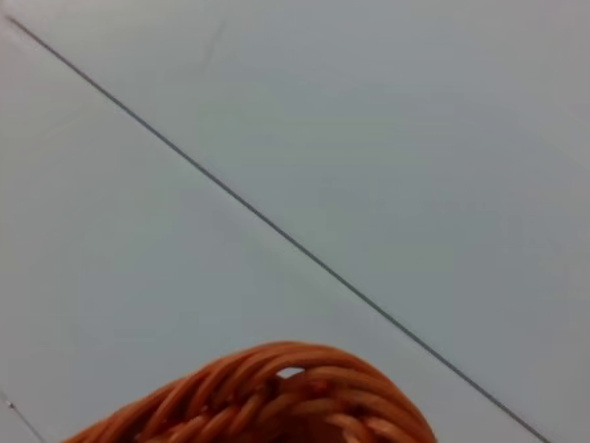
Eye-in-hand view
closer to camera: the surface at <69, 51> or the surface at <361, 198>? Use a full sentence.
Of the surface at <69, 51> and the surface at <361, 198>, the camera is closer to the surface at <361, 198>.

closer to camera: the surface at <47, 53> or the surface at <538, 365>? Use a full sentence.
Of the surface at <47, 53> and the surface at <538, 365>, the camera is closer to the surface at <538, 365>.

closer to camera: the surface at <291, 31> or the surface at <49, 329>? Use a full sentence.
Of the surface at <291, 31> and the surface at <49, 329>, the camera is closer to the surface at <291, 31>.

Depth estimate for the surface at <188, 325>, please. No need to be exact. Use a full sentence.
The camera is separated from the surface at <188, 325> by 759 millimetres.

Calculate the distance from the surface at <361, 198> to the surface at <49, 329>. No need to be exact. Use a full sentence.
Measured point to point, the surface at <361, 198> and the surface at <49, 329> are 411 millimetres apart.

